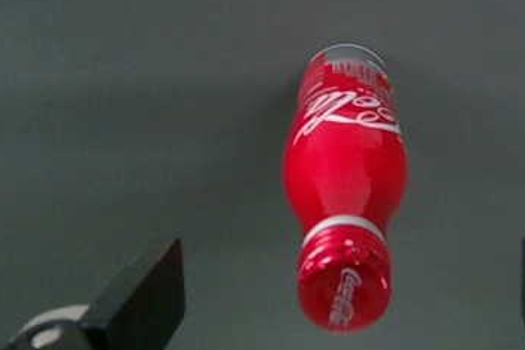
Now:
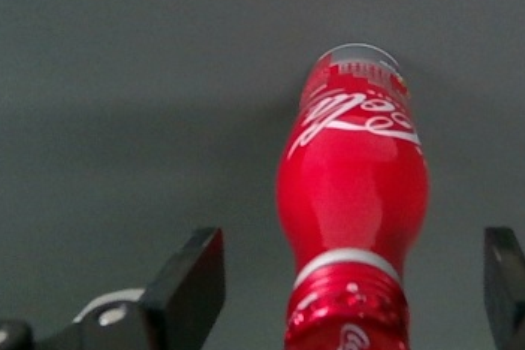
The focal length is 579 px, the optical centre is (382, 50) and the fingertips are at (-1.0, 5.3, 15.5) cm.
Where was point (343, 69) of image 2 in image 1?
[336, 68]
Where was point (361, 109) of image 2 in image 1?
[352, 105]
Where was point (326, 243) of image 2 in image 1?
[327, 211]
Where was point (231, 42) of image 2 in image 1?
[236, 41]
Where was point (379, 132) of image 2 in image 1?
[367, 124]
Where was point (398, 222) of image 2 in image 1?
[383, 195]
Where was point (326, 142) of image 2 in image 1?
[325, 133]
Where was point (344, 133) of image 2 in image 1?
[339, 125]
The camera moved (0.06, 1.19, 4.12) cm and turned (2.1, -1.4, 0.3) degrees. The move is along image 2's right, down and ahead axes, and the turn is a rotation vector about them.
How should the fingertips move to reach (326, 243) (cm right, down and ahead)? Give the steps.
Same point in image 1: (327, 211)
Lens distortion: small, but the point shifts too little to triangulate reliably
Depth ~ 14.9 cm
Right of the camera = (x - centre x) * depth / focal length = (326 - 382) * 14.9 / 579 = -1.4 cm
Down from the camera = (y - centre y) * depth / focal length = (243 - 50) * 14.9 / 579 = 5.0 cm
From the fingertips = (right, down, depth) - fingertips = (-1.4, 5.0, 14.9) - (-1.0, 5.3, 15.5) = (-0.4, -0.3, -0.6) cm
Between the fingers? yes
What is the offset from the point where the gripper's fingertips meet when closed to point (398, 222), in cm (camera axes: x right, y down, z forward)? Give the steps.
Same point in image 1: (383, 195)
Lens distortion: small
Without the rotation = (383, 195) rotated by (-2.1, 1.4, -0.3) degrees = (398, 218)
Disparity in y = 218 - 222 = -4 px, too small to triangulate
Depth ~ 15.9 cm
Right of the camera = (x - centre x) * depth / focal length = (398 - 382) * 15.9 / 579 = 0.4 cm
Down from the camera = (y - centre y) * depth / focal length = (222 - 50) * 15.9 / 579 = 4.7 cm
From the fingertips = (right, down, depth) - fingertips = (0.4, 4.7, 15.9) - (-1.0, 5.3, 15.5) = (1.4, -0.6, 0.4) cm
Between the fingers? yes
